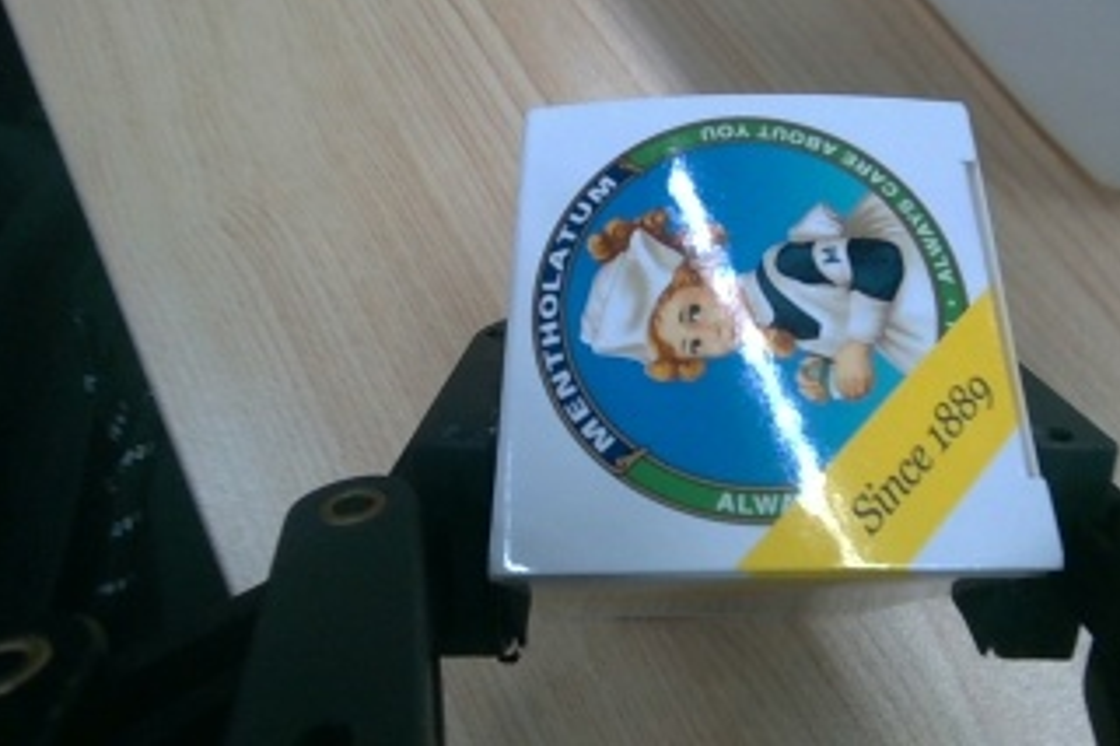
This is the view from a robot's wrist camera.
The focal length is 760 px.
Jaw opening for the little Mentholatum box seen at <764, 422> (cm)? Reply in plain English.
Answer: It measures about 4.3 centimeters.
